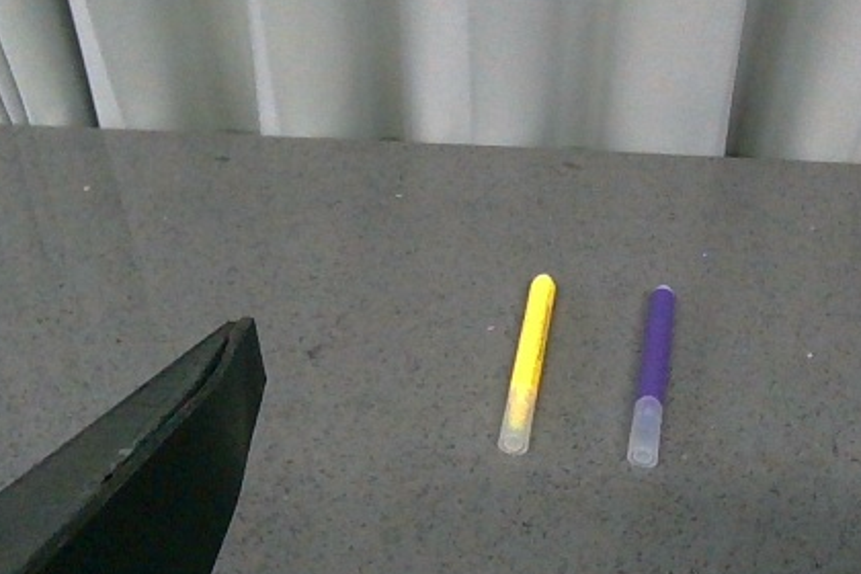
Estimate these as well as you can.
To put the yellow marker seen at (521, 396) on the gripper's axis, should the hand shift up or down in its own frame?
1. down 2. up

1.

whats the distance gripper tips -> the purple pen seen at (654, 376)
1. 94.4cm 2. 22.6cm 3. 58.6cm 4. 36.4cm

4.

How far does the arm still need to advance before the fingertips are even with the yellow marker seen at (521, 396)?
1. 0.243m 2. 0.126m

1.

